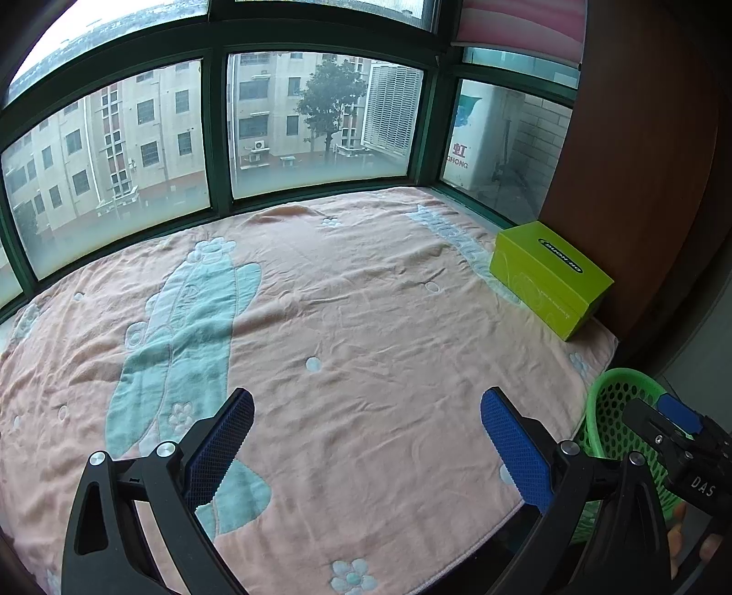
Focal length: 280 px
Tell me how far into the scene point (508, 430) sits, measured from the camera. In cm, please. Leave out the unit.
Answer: 8.5
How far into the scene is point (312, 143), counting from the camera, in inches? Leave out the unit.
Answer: 24.9
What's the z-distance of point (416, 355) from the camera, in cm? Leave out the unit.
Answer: 34.8
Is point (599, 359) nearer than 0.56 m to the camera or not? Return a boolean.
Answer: True
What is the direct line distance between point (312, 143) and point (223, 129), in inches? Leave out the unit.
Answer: 9.7
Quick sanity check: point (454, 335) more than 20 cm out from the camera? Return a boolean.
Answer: True
